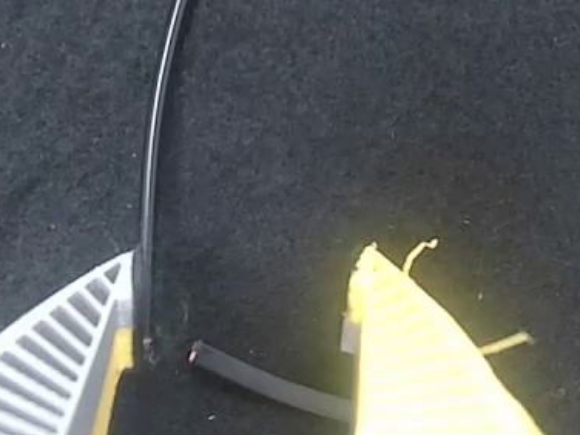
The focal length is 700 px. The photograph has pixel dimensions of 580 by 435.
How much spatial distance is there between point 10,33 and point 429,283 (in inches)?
4.18

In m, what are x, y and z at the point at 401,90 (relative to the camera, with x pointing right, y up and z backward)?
(0.026, 0.029, -0.164)

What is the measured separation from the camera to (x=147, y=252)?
13.6 cm

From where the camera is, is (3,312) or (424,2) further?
(424,2)

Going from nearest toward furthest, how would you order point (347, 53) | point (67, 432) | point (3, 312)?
point (67, 432), point (3, 312), point (347, 53)

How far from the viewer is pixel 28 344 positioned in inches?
4.07

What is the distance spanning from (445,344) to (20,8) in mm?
103

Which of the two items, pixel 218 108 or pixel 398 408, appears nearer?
pixel 398 408

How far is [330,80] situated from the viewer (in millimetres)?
159

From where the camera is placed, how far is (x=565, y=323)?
177mm

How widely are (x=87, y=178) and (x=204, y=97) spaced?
31mm

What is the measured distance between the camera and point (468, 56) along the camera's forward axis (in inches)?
6.71

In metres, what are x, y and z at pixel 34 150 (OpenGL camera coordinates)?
(-0.051, 0.013, -0.137)

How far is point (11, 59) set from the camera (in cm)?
13.6

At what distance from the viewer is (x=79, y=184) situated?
0.140 metres

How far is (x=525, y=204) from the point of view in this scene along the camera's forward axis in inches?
6.85

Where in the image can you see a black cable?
(167, 77)

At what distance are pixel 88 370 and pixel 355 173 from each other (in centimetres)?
8.0
